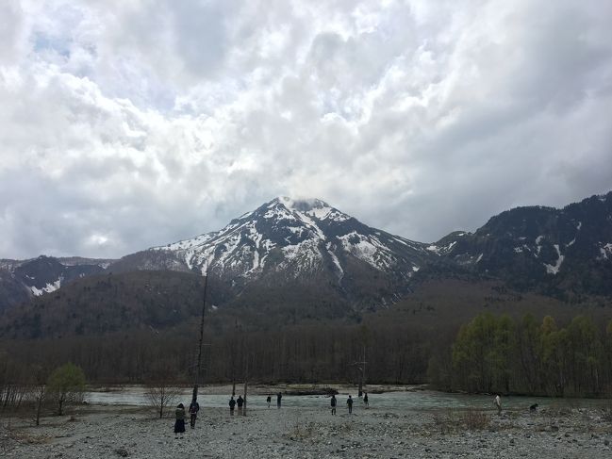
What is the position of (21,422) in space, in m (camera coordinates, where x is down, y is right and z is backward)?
(22.61, -33.28, -54.28)

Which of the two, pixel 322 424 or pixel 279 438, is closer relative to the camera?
pixel 279 438

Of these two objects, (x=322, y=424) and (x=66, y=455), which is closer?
(x=66, y=455)

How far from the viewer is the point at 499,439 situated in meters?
30.8

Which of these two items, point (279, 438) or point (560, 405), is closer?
point (279, 438)

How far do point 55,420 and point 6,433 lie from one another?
57.0 ft

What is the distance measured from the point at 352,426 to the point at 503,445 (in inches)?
619

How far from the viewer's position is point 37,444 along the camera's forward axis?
34.2 metres

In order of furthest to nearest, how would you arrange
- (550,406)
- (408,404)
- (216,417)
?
(408,404)
(550,406)
(216,417)

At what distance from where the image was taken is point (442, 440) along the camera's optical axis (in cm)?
3072

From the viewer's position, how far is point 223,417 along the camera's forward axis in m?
52.4

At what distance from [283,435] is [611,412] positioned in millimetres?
31821

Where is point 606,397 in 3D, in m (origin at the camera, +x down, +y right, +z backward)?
(28.80, 51.56, -79.50)

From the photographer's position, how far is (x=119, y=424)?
46763mm

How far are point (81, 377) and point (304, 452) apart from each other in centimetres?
5748

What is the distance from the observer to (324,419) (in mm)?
48554

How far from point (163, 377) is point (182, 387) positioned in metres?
15.5

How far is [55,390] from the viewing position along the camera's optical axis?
65842 millimetres

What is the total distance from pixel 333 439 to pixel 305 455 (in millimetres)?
7407

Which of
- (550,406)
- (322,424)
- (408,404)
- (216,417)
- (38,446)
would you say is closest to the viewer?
(38,446)

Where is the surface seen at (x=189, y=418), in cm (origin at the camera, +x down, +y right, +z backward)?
(2060, -1276, -5066)

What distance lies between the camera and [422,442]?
30284 mm

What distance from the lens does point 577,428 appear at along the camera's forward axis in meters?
36.7
